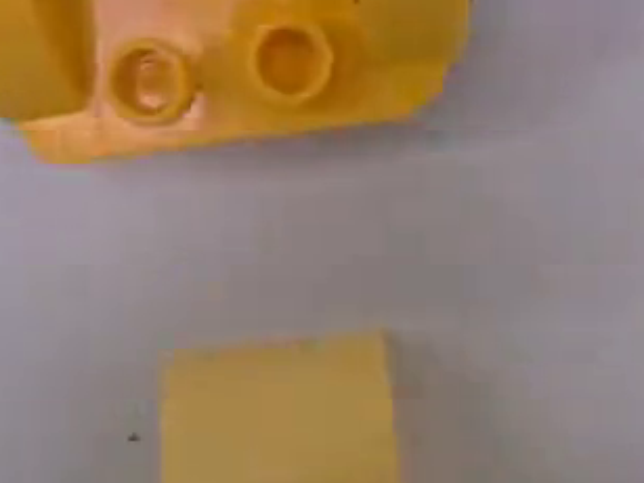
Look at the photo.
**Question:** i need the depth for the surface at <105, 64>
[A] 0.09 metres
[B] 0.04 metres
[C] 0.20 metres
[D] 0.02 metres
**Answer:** [A] 0.09 metres

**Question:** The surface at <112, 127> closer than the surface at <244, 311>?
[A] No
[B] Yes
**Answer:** [B] Yes

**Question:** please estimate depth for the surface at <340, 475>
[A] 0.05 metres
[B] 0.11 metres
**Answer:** [B] 0.11 metres

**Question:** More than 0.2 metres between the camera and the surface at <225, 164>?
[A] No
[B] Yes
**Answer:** [A] No

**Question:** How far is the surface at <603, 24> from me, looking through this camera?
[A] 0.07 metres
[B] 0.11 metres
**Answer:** [B] 0.11 metres

